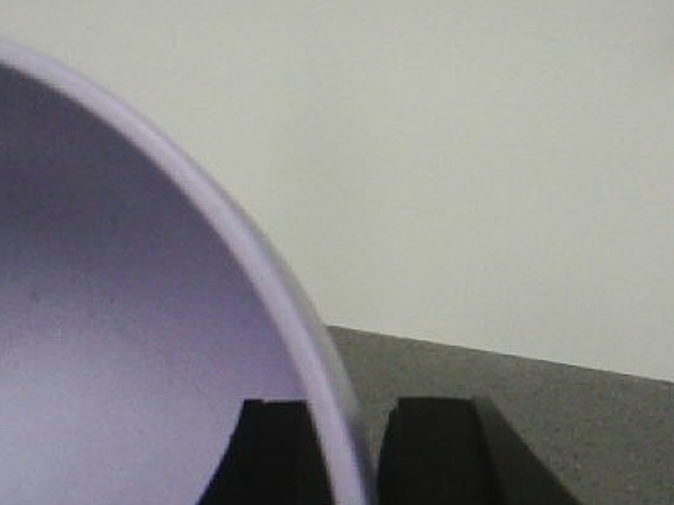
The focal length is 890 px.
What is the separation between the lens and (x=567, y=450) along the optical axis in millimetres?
590

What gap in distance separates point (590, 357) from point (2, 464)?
0.589 meters

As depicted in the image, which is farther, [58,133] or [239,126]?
[239,126]

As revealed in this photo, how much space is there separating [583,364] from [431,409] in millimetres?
612

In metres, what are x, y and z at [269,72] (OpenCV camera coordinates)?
(-0.052, -0.141, 0.691)

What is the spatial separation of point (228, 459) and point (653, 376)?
0.634 metres

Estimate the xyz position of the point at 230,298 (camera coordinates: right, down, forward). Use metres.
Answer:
(-0.016, 0.007, 0.137)

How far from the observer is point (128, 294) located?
146 millimetres

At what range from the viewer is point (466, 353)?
0.707 meters

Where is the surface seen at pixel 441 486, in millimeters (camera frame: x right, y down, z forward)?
(11, 25, 94)

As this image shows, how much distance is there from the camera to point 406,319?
727mm

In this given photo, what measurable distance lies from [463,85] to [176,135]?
252 millimetres

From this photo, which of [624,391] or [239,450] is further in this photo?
[624,391]

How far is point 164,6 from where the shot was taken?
0.702 metres

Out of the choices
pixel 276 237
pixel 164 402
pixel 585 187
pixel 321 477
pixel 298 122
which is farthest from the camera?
pixel 276 237

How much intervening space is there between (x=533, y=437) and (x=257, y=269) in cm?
54.3

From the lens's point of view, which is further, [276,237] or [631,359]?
[276,237]

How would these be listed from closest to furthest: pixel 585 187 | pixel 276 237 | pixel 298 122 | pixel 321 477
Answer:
pixel 321 477, pixel 585 187, pixel 298 122, pixel 276 237

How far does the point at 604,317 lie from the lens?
2.205 feet

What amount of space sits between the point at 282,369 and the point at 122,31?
640 mm

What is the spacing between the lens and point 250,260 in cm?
9.3

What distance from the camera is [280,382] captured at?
13.5 centimetres

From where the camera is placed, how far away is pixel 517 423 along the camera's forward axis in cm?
61.8
